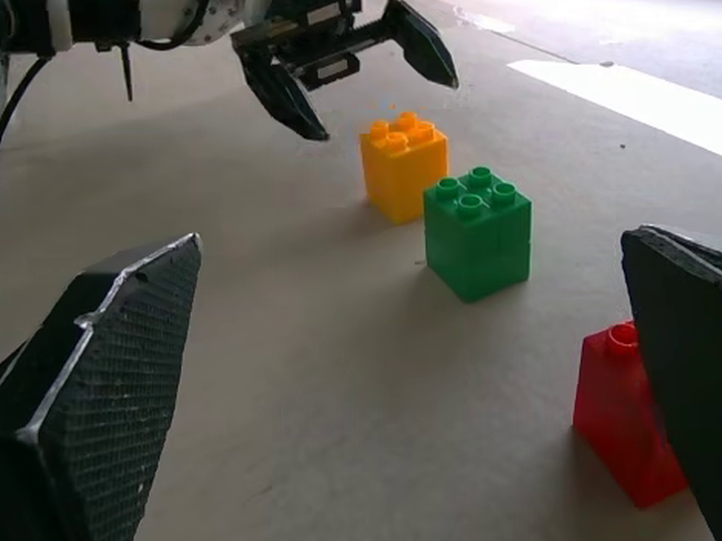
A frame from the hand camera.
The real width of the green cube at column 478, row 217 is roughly 0.042 m.
